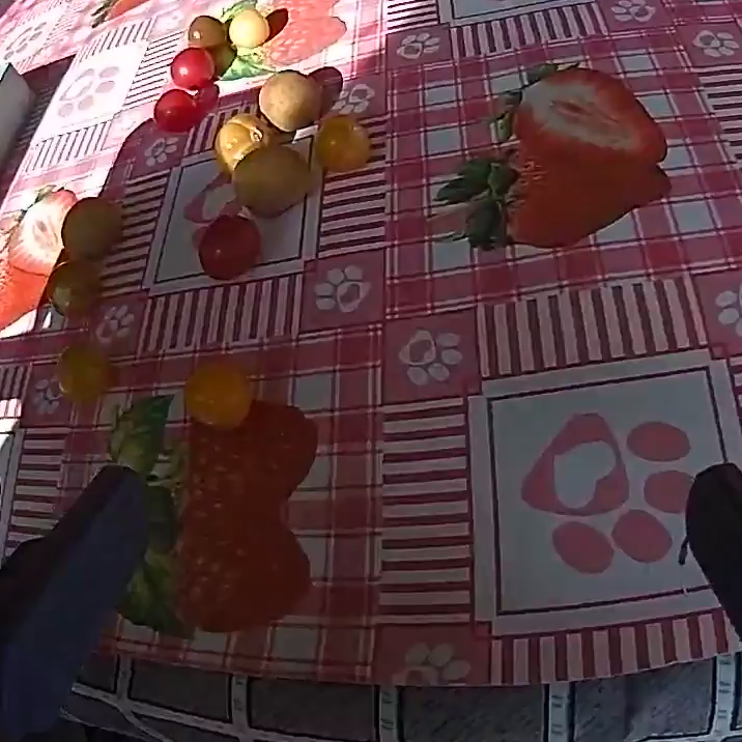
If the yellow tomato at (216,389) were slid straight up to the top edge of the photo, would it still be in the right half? no
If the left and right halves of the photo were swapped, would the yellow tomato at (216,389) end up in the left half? no
